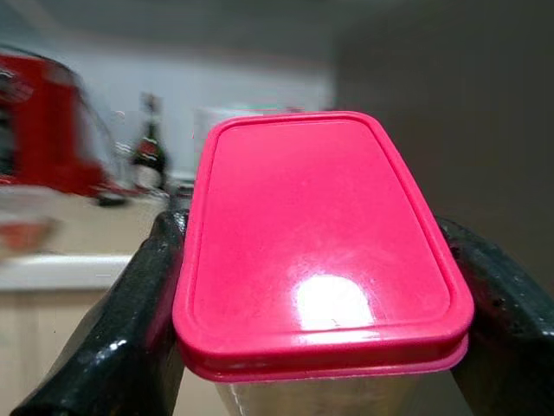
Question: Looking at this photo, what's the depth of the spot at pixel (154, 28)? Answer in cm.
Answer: 91.0 centimeters

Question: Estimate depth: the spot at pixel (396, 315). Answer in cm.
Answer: 6.2 centimeters

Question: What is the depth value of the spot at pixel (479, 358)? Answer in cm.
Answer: 6.3 centimeters

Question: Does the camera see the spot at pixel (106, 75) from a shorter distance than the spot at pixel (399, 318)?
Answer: no

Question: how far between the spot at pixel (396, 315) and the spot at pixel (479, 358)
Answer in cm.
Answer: 1.8 centimeters

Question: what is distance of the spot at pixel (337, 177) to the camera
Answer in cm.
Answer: 9.0 centimeters

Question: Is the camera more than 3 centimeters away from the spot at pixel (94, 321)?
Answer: yes

